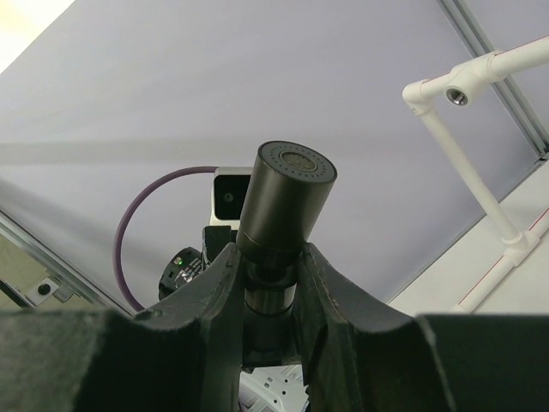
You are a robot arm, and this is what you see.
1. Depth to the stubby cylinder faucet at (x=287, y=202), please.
Approx. 11 cm.
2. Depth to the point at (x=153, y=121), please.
Approx. 70 cm.
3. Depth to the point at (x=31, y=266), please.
Approx. 71 cm.
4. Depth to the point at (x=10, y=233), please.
Approx. 69 cm.
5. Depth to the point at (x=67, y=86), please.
Approx. 67 cm.
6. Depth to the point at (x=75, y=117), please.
Approx. 68 cm.
